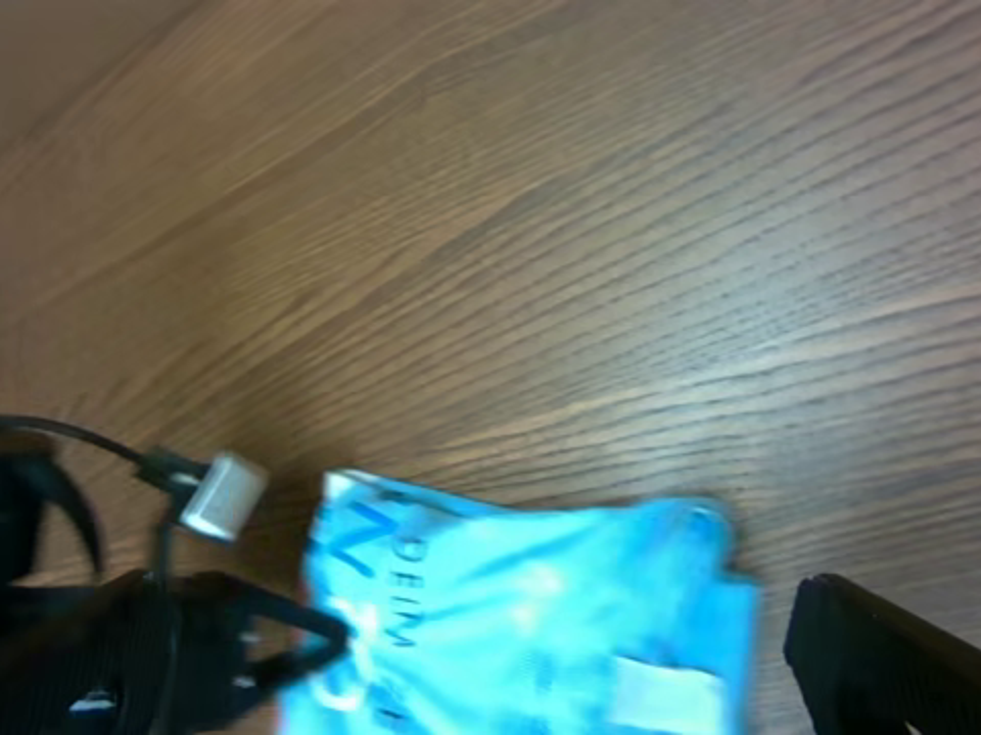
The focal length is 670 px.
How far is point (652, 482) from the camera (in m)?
0.32
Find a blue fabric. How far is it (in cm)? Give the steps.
Position in the image: (497, 599)
Edge pixels: (314, 602), (757, 605)
Size in the image = sqrt((757 - 314)^2 + (605 - 602)^2) = 443 px
Physical size ≈ 22.5 cm
Distance from the camera = focal length * physical size / size in the image = 670 * 22.5 / 443 = 34.0 cm
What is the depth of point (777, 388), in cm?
30.3
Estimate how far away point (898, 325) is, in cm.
28.4
